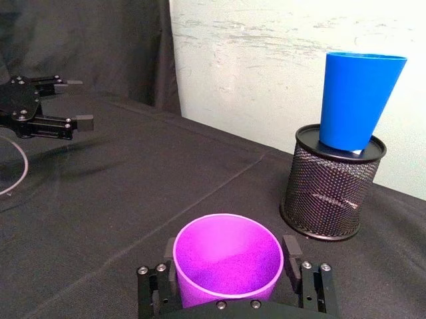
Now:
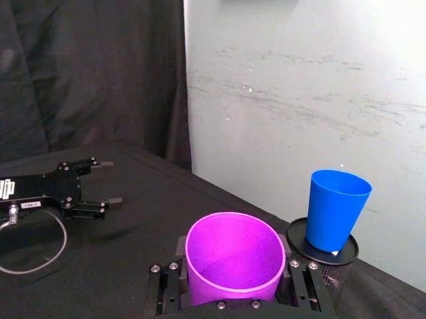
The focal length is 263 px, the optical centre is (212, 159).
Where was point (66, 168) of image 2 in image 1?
[21, 82]
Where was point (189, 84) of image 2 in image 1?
[174, 31]
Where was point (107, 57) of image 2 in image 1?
out of view
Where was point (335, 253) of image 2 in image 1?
[357, 152]
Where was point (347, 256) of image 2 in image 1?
[371, 154]
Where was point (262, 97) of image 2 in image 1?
[256, 34]
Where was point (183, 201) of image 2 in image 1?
[172, 139]
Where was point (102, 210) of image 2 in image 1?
[67, 125]
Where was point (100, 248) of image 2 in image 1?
[73, 183]
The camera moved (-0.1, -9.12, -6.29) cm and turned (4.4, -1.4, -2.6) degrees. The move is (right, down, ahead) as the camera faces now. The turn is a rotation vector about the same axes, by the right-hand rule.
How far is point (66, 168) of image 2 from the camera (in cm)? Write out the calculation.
In image 1: (21, 82)
Lens distortion: small
Without the rotation = (21, 82) rotated by (-4.4, 1.4, 2.6) degrees = (37, 97)
Shift in y = 97 - 168 = -71 px
Pixels from centre = 97 - 159 = -62 px
Depth = (focal length · move down - pixels from centre · move ahead) / shift = (263 · (-9.12) - (-62) · (-6.29)) / (-71) = (-2398.56 - 389.98) / (-71) = -2788.54 / (-71) = 39.3 cm
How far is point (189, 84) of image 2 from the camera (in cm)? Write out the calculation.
In image 1: (174, 31)
Lens distortion: small
Without the rotation = (174, 31) rotated by (-4.4, 1.4, 2.6) degrees = (187, 54)
Shift in y = 54 - 84 = -30 px
Pixels from centre = 54 - 159 = -105 px
Depth = (focal length · move down - pixels from centre · move ahead) / shift = (263 · (-9.12) - (-105) · (-6.29)) / (-30) = (-2398.56 - 660.45) / (-30) = -3059.01 / (-30) = 102.0 cm
